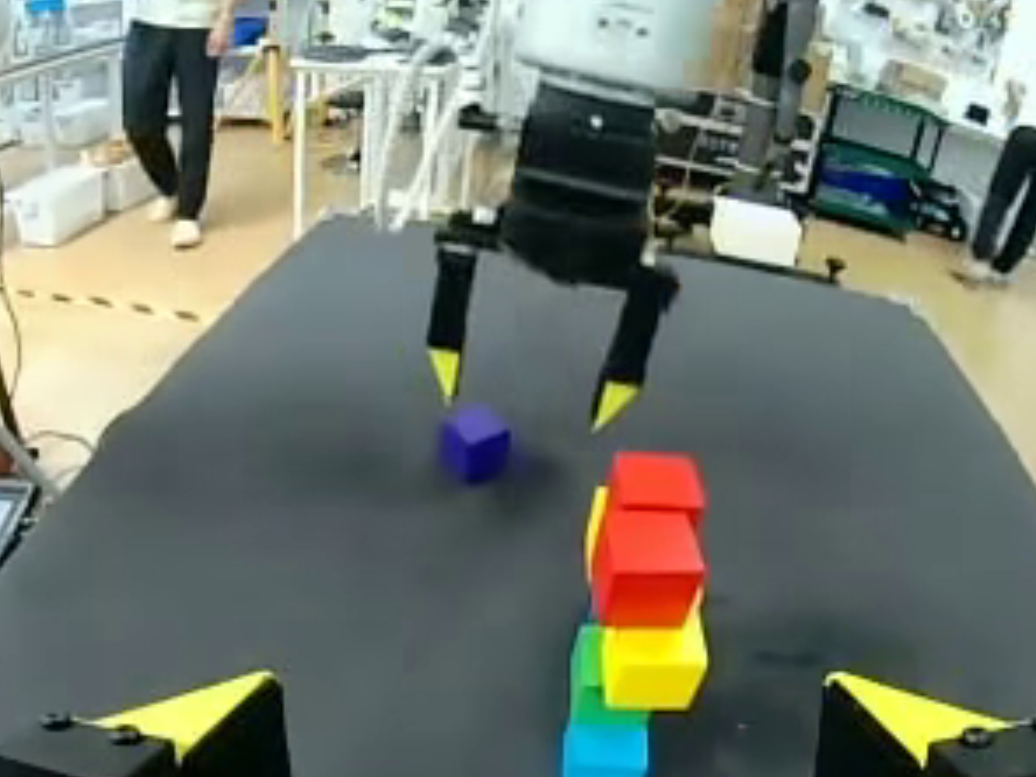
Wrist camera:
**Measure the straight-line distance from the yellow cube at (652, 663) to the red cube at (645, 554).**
Just about 1.5 inches.

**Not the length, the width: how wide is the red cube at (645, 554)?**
Best guess: 1.4 inches.

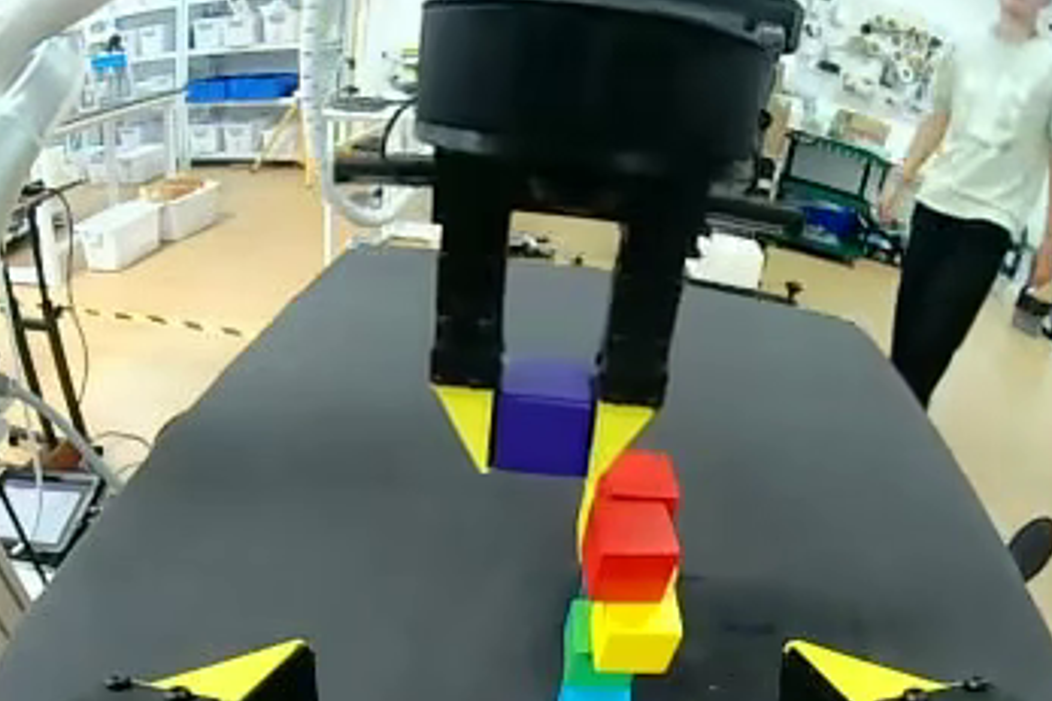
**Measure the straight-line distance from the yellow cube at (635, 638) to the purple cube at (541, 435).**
Just about 3.6 inches.

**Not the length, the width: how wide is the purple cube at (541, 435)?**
Best guess: 1.2 inches.

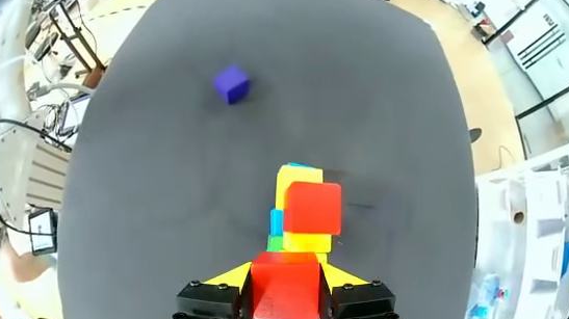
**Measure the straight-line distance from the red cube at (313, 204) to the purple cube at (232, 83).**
Just about 7.1 inches.

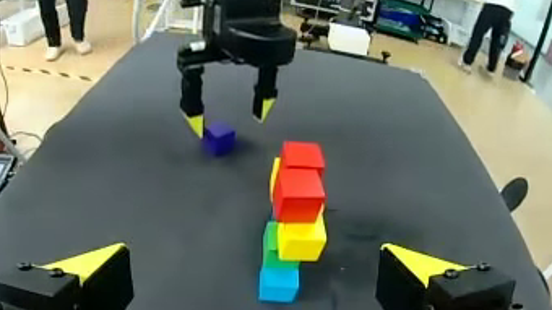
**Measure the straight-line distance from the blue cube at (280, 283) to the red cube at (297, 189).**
Just about 3.7 inches.

